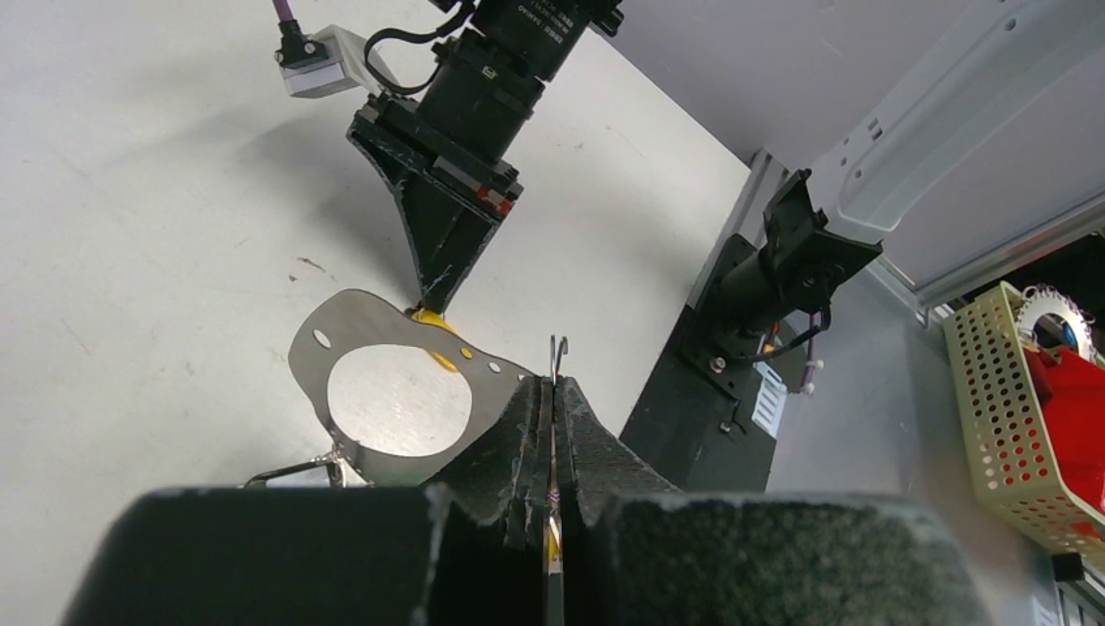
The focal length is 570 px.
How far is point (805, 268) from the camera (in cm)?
43.4
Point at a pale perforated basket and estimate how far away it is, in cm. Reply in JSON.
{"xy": [1022, 492], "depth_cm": 56.1}
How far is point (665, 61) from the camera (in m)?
0.72
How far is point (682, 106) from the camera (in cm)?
74.4
